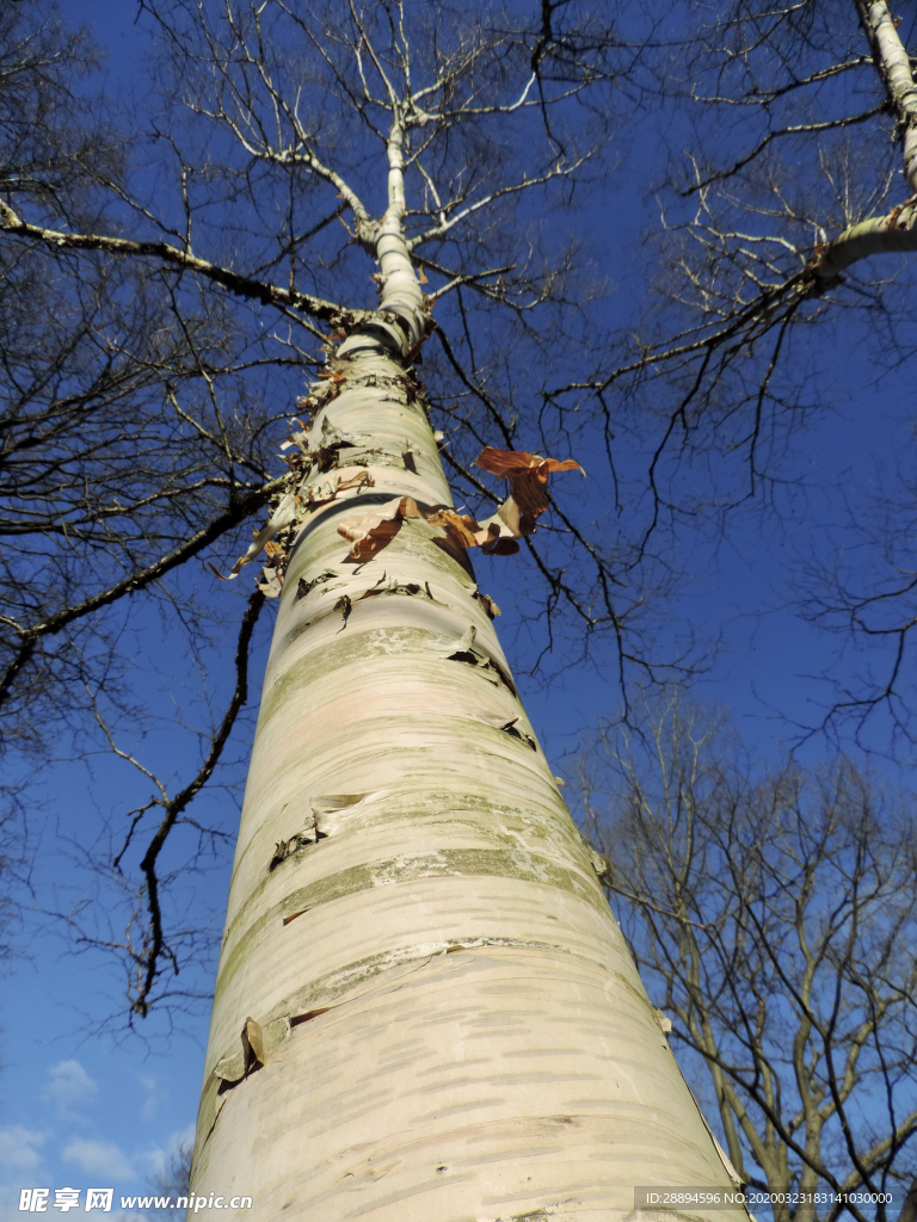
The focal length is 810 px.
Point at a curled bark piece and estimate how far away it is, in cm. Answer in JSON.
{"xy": [522, 486], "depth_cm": 92.3}
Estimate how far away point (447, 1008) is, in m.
0.37
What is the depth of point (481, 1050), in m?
0.35
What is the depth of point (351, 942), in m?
0.41
